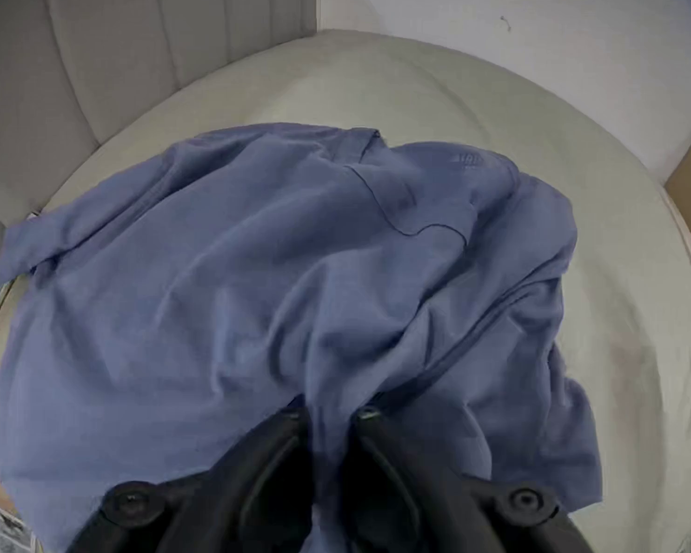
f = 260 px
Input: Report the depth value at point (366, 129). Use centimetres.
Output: 18.7 centimetres
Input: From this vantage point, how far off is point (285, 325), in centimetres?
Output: 10.8 centimetres
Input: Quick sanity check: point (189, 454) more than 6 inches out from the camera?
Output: No
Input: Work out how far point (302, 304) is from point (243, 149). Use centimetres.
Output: 13.0 centimetres
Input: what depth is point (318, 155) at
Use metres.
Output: 0.157 metres
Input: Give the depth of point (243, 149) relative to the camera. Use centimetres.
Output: 16.7 centimetres
